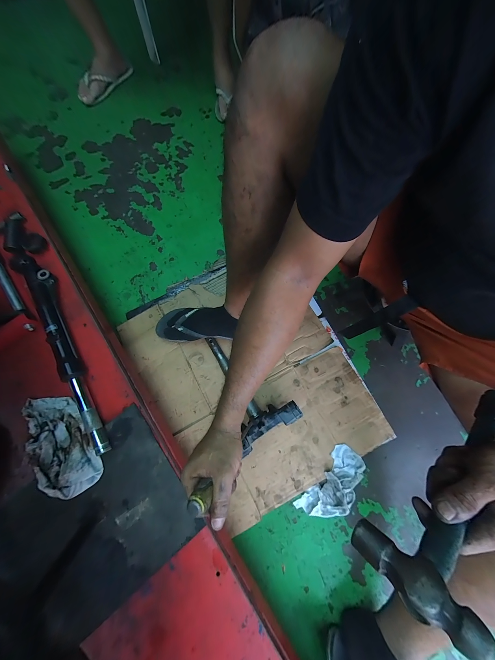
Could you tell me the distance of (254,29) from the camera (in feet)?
1.729

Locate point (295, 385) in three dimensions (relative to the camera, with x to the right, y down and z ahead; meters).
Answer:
(0.128, 0.148, 0.575)

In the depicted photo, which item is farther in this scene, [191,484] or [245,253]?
[245,253]

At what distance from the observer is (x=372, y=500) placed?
51.4 cm

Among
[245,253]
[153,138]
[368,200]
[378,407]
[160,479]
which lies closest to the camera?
[368,200]

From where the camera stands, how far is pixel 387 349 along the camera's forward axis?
1.952ft

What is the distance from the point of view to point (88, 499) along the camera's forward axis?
405mm

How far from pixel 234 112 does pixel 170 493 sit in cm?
58.6

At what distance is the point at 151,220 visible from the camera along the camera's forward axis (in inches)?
28.11

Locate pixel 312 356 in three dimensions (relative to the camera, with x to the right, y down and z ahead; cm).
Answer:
(17.8, 7.4, 59.4)

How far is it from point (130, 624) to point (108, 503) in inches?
7.40

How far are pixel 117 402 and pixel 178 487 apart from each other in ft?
0.673

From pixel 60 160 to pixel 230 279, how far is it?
0.893 m

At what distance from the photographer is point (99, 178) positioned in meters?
0.767

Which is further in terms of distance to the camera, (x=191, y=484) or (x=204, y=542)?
(x=204, y=542)

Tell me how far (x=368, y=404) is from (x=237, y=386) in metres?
0.428

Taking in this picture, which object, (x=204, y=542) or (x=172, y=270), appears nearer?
(x=204, y=542)

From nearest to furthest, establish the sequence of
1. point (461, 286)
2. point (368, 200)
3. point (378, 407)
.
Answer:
point (368, 200) → point (461, 286) → point (378, 407)

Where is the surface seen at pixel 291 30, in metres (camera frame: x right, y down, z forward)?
(0.040, -0.271, 0.195)

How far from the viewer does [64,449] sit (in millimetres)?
412

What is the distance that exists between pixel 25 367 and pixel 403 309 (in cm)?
75.4

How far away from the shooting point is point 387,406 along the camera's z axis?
0.573 metres

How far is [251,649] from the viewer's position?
0.350 m
